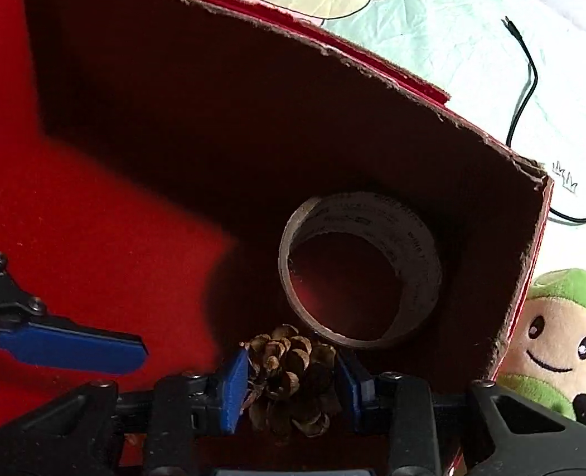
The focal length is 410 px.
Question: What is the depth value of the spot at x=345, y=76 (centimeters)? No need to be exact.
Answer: Around 15 cm

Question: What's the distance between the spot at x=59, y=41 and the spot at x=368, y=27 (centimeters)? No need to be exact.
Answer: Around 26 cm

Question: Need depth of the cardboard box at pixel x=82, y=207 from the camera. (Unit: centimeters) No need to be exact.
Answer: Around 25 cm

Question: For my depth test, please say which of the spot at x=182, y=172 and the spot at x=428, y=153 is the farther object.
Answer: The spot at x=182, y=172

